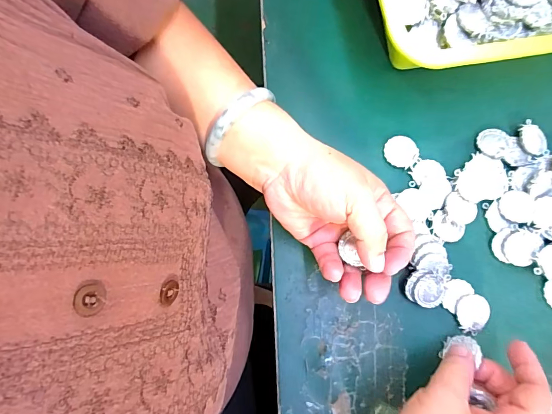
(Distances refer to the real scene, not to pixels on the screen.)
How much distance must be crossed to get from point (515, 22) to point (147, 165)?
0.933ft

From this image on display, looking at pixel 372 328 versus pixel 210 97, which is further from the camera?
pixel 372 328

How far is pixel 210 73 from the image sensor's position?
0.250 meters

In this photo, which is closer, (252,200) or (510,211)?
(510,211)

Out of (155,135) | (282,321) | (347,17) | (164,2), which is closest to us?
(155,135)

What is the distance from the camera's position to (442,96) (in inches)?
12.81

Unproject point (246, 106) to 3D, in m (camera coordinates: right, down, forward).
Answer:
(-0.020, -0.068, 0.244)

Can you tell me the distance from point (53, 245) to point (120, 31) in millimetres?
144

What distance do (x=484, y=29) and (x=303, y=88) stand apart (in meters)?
0.145

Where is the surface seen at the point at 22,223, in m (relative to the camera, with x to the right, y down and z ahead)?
(-0.094, 0.006, 0.133)

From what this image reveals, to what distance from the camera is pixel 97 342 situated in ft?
0.498

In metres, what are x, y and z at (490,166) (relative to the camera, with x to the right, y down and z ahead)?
(0.185, -0.035, 0.309)

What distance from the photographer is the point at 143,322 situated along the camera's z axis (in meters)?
0.166

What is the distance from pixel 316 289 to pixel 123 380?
0.553 ft

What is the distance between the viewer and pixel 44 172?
5.39 inches

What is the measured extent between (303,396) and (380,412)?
0.198 feet

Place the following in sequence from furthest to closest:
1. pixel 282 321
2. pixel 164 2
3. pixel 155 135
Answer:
1. pixel 282 321
2. pixel 164 2
3. pixel 155 135

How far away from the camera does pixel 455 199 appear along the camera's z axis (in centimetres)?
29.9

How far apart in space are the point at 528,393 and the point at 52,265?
271 millimetres

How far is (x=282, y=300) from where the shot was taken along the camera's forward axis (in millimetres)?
290

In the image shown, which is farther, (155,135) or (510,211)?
(510,211)

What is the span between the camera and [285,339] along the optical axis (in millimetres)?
285

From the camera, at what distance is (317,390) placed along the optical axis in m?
0.278
